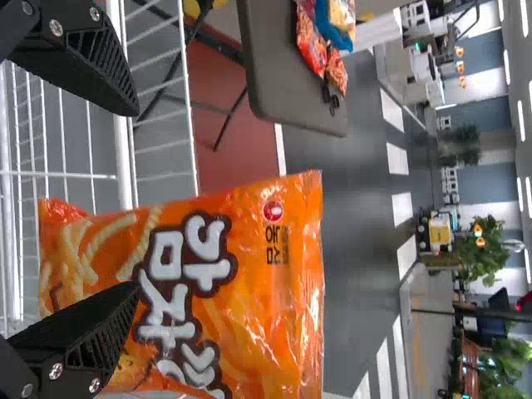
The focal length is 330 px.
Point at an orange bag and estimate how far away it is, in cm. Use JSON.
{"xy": [226, 265], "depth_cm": 21.0}
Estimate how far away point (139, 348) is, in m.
0.22
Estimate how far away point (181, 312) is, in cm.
21.1
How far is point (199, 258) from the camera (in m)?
0.21
